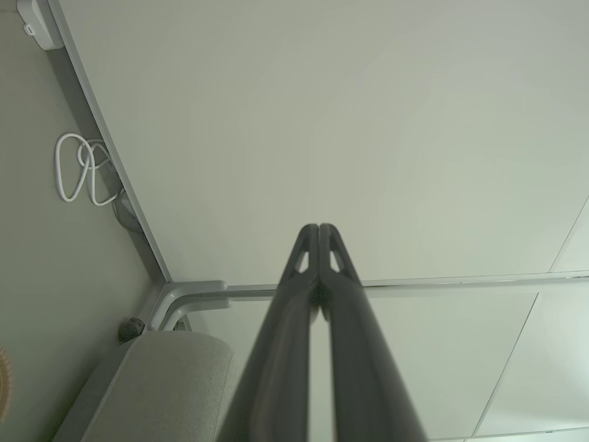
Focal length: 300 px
> What's the camera depth reading for the spot at pixel (138, 382)?
about 24.3 inches
> Estimate the distance from the camera to the spot at pixel (462, 227).
about 30.5 inches
> Find the depth of the spot at pixel (285, 75).
about 23.7 inches
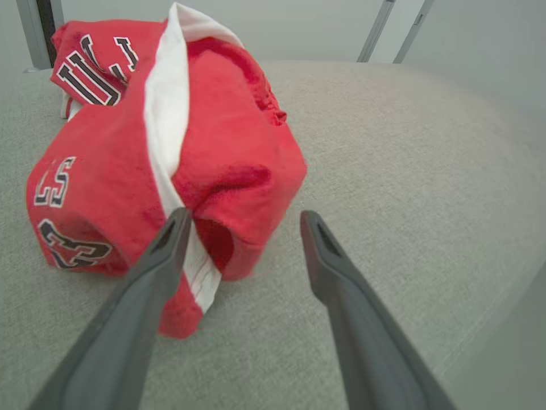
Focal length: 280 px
> What's the camera depth reading for the spot at pixel (467, 333)?
about 7.7 inches
> Estimate the distance from the camera to the spot at pixel (379, 139).
about 13.6 inches
> Find the depth of the spot at pixel (492, 249).
about 10.0 inches
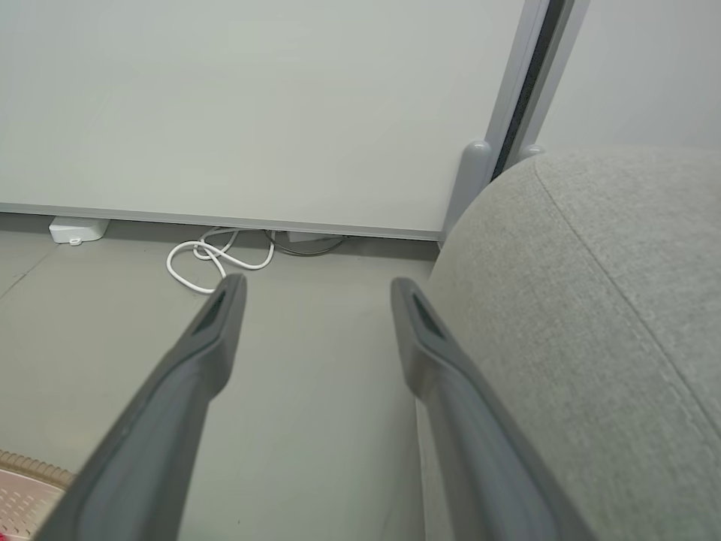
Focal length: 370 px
> What's the camera depth reading for the spot at pixel (168, 143)?
about 21.4 inches
> Estimate the distance from the camera to the spot at pixel (131, 180).
about 22.9 inches
> Find the depth of the spot at pixel (647, 297).
about 6.1 inches
